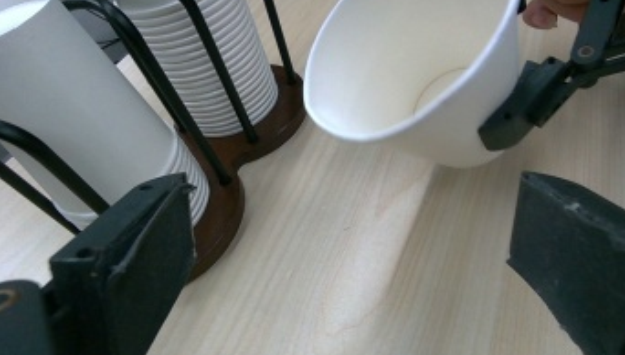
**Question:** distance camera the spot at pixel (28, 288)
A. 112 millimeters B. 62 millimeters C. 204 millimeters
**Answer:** B

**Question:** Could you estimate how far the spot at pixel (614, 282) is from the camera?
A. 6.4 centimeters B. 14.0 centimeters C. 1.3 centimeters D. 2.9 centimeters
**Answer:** A

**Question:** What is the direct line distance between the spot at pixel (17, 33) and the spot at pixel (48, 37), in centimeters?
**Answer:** 1.0 centimeters

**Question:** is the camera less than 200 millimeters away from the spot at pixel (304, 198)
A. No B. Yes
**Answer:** A

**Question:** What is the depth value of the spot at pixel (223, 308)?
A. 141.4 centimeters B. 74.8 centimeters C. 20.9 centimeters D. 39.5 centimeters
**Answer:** C

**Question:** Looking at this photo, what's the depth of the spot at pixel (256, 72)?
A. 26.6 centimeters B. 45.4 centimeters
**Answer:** A

